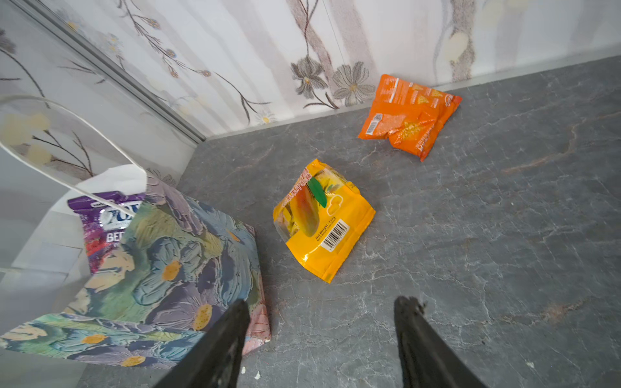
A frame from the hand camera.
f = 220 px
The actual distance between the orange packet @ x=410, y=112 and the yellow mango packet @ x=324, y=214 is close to 0.22 meters.
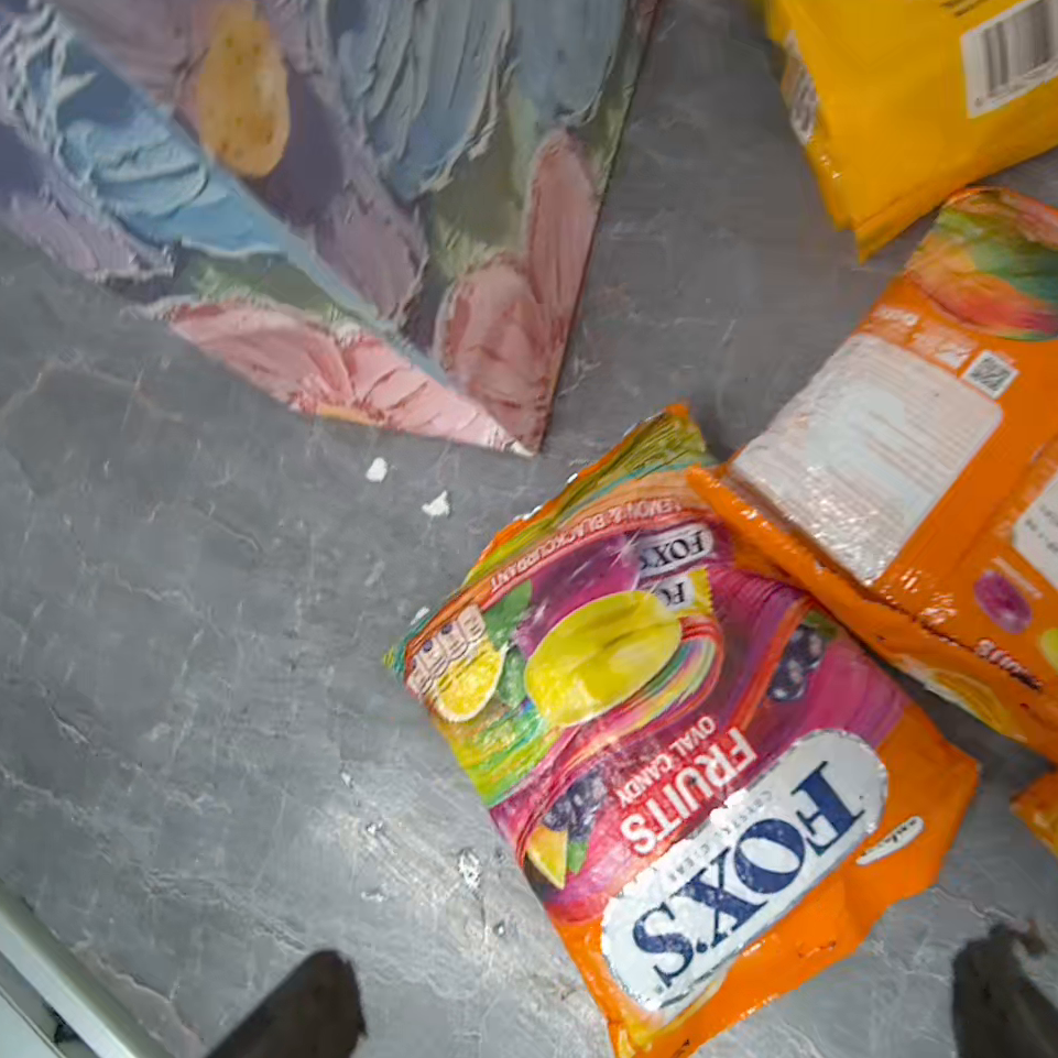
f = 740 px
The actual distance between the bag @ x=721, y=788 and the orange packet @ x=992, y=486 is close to 0.12 meters.
